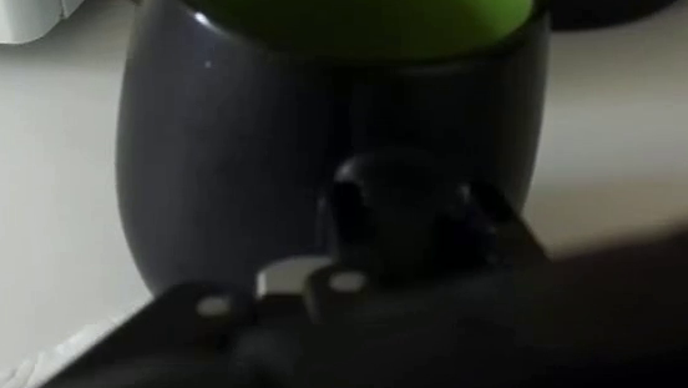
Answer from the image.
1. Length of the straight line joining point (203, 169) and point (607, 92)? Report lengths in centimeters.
roughly 23.0cm
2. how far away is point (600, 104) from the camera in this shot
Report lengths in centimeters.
roughly 36.4cm
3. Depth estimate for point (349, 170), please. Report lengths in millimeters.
roughly 164mm
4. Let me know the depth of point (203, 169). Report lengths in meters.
roughly 0.184m
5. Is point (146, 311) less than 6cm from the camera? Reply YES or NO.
NO
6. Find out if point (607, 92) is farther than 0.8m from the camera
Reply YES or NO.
NO
